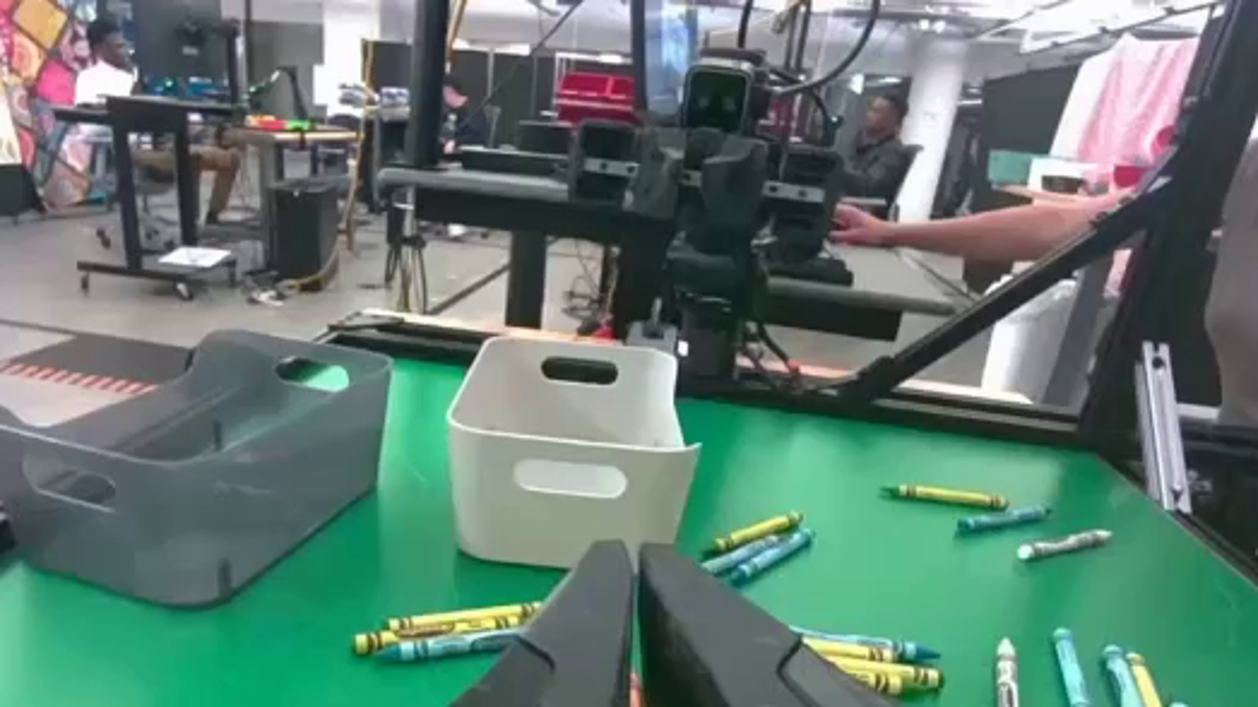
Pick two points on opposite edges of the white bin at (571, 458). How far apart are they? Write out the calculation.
Actual size ≈ 12.8 cm
Edges: (450, 444), (695, 465)
Size in the image = √((695 - 450)² + (465 - 444)²) = 246 px
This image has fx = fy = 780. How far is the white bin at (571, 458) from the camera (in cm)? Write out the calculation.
Distance from the camera = focal length × actual size / size in the image = 780 × 12.8 / 246 = 40.6 cm
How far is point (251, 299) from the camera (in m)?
4.047
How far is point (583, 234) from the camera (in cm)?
106.0
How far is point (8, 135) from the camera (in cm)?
502.6
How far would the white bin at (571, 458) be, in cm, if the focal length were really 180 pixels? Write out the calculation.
Distance from the camera = focal length × actual size / size in the image = 180 × 12.8 / 246 = 9.4 cm
